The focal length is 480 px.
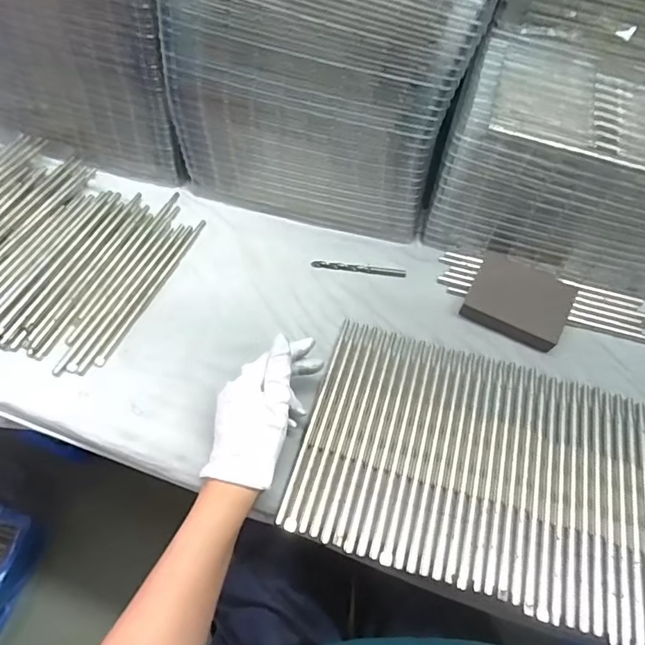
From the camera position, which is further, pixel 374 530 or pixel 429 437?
pixel 429 437

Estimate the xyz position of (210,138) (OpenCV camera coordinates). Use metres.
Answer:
(-0.123, -0.202, 0.532)

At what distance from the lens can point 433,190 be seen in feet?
1.721

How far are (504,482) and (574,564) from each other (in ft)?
0.249

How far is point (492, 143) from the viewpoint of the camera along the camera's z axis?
45.9 cm

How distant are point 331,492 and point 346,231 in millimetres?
310

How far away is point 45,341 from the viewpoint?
469mm

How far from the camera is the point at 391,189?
530 mm

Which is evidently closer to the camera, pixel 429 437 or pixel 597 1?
pixel 429 437

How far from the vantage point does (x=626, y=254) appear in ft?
1.659

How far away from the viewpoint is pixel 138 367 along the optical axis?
1.530ft

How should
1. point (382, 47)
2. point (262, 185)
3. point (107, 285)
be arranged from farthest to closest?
point (262, 185), point (107, 285), point (382, 47)

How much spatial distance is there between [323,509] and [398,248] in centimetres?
31.2

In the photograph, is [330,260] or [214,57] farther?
[330,260]

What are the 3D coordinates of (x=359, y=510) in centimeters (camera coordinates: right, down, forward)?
(3.1, 15.6, 39.7)

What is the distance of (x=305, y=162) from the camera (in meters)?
0.525

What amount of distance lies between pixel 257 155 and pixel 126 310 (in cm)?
21.9

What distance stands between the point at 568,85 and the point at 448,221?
16.9 centimetres

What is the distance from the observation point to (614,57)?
51.5cm

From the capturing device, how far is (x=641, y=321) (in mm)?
519

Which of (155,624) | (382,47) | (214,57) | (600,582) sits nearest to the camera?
(155,624)

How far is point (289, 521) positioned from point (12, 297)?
358 mm

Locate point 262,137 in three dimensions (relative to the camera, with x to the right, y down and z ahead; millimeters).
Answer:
(-64, -195, 514)
